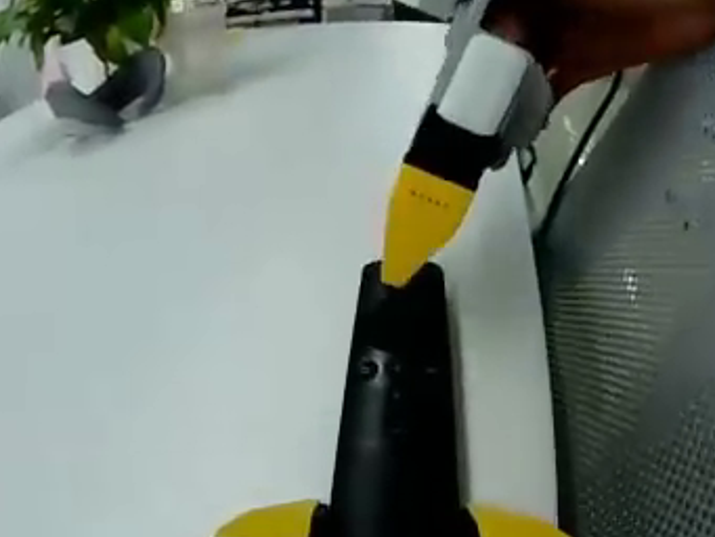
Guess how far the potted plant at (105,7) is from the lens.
17.7 inches.
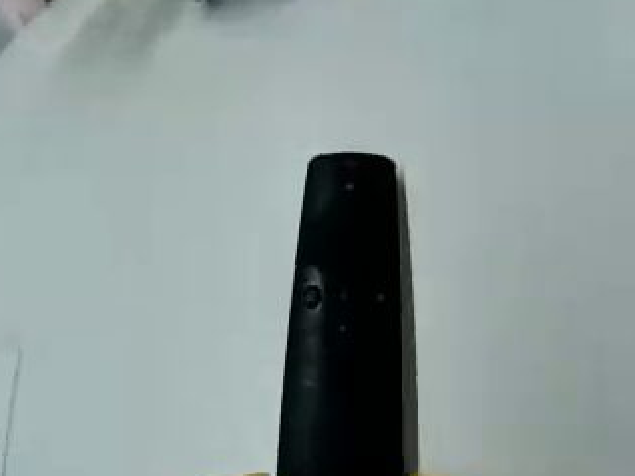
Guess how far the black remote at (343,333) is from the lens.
4.9 inches.
